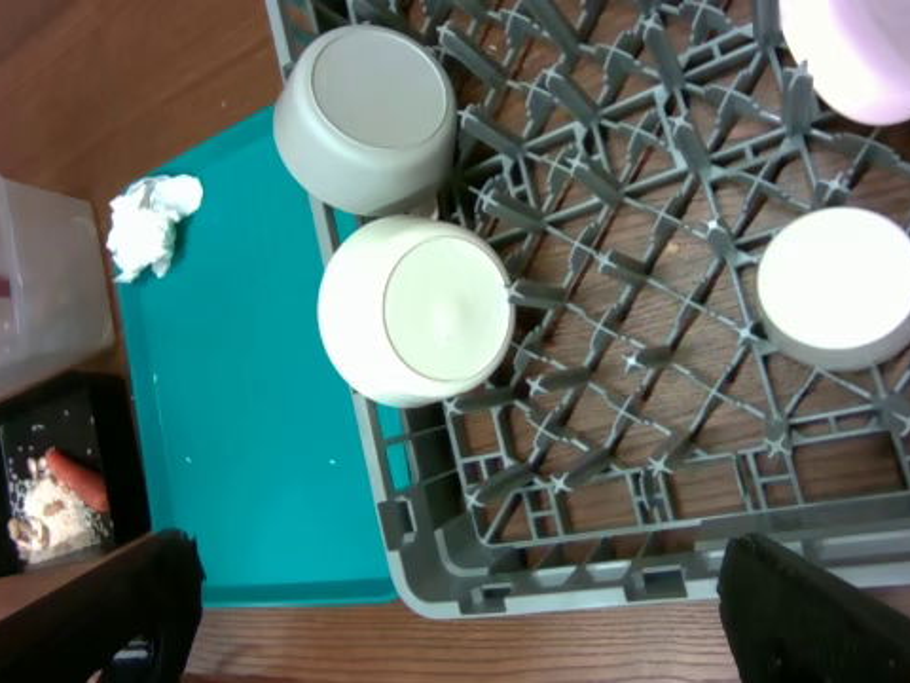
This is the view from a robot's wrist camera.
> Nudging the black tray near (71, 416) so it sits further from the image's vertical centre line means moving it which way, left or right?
left
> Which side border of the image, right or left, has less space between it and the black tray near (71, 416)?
left
